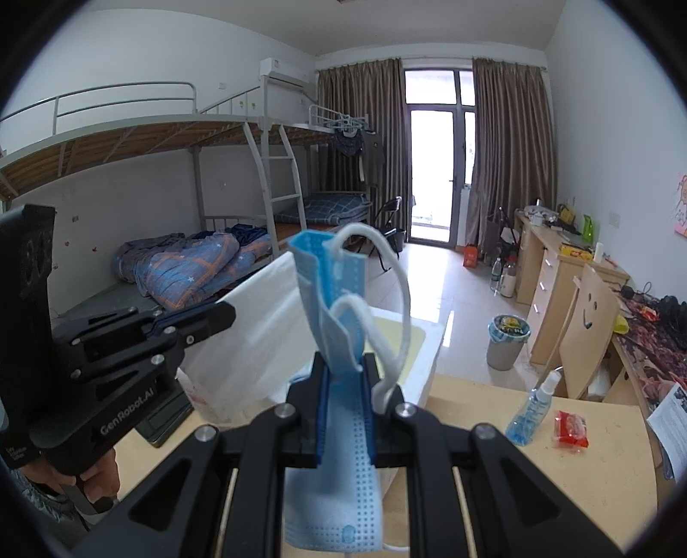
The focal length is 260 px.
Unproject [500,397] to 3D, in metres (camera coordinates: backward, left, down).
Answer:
(-0.356, -0.260, 0.174)

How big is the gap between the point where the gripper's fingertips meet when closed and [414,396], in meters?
0.097

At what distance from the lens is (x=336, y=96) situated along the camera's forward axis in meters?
3.035

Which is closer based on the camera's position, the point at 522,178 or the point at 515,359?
the point at 515,359

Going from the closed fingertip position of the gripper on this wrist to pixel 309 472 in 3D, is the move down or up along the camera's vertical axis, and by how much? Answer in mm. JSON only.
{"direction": "down", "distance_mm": 38}

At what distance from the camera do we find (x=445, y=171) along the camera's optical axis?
120.25 inches

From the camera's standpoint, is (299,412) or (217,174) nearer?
(299,412)

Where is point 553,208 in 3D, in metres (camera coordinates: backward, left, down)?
(-2.309, -2.524, -1.012)

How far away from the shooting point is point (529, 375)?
1.263 metres

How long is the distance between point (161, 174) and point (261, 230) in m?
1.158

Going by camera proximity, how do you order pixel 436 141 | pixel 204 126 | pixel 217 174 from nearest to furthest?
pixel 204 126 → pixel 217 174 → pixel 436 141

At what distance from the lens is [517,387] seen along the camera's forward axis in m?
1.201

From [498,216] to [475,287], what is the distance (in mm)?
1027

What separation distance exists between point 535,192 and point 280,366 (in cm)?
349.9

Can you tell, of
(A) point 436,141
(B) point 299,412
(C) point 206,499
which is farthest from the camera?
(A) point 436,141

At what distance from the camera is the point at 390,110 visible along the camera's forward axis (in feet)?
9.343

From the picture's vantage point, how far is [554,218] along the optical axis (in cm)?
178.9

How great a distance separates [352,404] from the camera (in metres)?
0.110

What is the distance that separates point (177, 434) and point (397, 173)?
11.659 feet

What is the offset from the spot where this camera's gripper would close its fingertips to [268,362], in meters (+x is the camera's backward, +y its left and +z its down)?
(-0.066, 0.060, 0.018)

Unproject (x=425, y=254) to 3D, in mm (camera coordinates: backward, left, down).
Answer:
(-3221, -1033, -482)

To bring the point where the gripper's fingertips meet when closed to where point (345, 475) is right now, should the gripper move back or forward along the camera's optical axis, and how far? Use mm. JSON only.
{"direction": "back", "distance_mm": 38}

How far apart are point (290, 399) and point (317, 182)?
4083 millimetres

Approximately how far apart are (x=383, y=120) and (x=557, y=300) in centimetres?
303.2

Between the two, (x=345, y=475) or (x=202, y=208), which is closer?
(x=345, y=475)

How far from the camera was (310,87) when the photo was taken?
2.959 m

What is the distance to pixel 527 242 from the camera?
1866 millimetres
